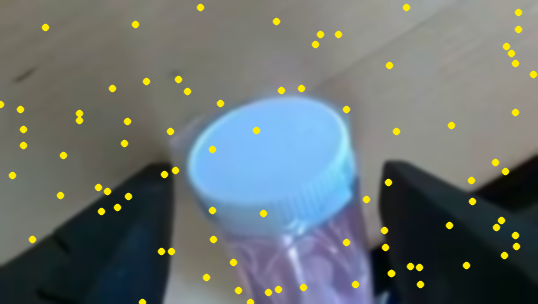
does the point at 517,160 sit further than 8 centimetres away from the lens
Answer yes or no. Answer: Yes
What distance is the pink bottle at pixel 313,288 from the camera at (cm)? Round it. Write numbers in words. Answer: Eleven centimetres
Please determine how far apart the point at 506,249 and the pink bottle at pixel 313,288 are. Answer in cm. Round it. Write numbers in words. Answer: Five centimetres
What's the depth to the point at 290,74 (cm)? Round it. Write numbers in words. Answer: Ten centimetres
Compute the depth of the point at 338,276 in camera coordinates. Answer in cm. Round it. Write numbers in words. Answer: Twelve centimetres
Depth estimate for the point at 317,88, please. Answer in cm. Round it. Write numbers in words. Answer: Eleven centimetres
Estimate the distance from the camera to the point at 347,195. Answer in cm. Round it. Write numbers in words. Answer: Eleven centimetres
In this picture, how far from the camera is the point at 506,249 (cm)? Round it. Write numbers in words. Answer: Seven centimetres
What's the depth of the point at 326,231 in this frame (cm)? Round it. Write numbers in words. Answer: Eleven centimetres
